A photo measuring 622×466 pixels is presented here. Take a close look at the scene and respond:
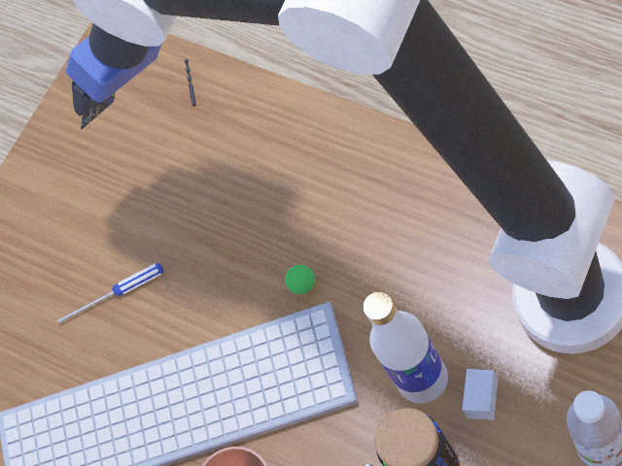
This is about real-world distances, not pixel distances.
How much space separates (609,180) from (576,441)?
37.50 inches

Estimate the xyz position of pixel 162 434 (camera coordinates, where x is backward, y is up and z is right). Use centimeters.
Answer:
(-182.4, -23.7, -17.4)

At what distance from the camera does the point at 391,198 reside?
6.204ft

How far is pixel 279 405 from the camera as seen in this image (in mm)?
1800

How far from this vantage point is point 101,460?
6.018ft

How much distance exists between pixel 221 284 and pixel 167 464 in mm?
232

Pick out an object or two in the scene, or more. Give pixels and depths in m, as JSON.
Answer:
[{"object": "ball", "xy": [299, 279], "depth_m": 1.841}, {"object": "bottle", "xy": [404, 350], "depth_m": 1.640}]

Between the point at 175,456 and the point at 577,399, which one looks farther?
the point at 175,456

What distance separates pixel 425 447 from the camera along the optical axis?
5.284 ft

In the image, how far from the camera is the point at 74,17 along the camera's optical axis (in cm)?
290.9

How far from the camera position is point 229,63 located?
6.675 ft

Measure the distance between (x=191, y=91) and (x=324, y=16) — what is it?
0.820 metres

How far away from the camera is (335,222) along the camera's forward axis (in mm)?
1897

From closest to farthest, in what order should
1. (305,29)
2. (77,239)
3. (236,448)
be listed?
(305,29) < (236,448) < (77,239)

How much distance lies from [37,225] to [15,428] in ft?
0.916

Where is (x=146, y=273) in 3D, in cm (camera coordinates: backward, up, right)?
(-192.0, -5.0, -20.4)

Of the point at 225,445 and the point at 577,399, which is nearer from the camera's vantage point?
the point at 577,399

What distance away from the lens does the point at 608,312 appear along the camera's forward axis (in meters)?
1.722
